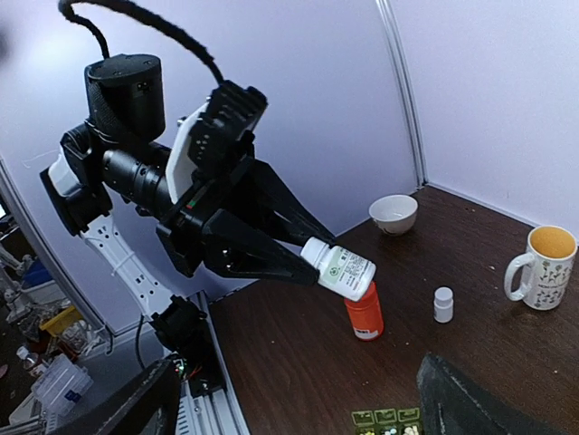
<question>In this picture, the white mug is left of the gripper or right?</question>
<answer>right</answer>
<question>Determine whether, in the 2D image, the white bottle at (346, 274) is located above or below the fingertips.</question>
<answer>above</answer>
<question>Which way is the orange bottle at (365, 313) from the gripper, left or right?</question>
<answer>right</answer>
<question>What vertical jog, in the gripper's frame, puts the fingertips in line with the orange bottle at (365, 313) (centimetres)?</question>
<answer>down by 23.0cm</answer>
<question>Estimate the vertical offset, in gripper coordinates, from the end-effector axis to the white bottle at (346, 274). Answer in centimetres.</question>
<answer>down by 3.2cm</answer>
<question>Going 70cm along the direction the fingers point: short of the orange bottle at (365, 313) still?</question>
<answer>no</answer>
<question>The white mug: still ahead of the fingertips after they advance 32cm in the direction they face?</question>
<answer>no</answer>
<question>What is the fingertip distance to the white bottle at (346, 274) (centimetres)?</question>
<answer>approx. 11.9cm</answer>
